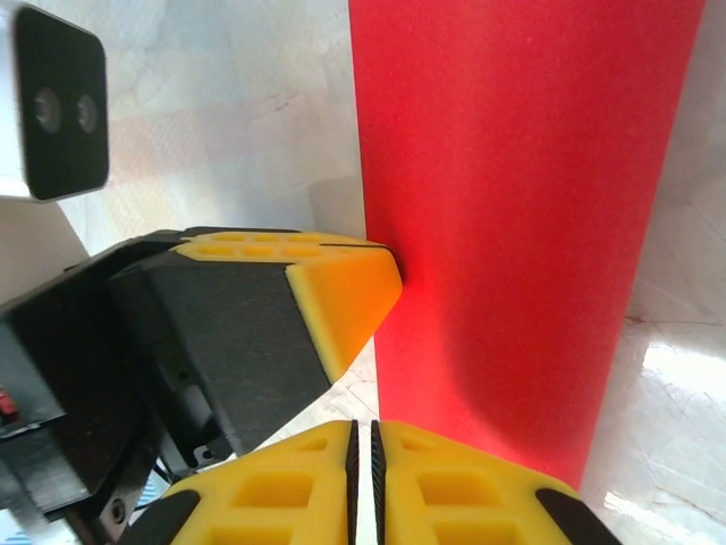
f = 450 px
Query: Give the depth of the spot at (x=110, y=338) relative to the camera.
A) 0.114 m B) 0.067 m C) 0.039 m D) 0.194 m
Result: A
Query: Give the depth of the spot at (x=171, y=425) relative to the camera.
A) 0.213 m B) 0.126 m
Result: B
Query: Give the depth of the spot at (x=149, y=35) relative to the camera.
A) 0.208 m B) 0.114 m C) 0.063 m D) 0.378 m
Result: A
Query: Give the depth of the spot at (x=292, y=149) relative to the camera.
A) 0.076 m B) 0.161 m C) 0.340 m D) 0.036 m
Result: B
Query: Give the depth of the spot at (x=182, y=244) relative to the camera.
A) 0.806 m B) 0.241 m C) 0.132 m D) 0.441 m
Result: C
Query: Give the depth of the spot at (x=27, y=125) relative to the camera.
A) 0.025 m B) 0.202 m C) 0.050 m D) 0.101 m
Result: D
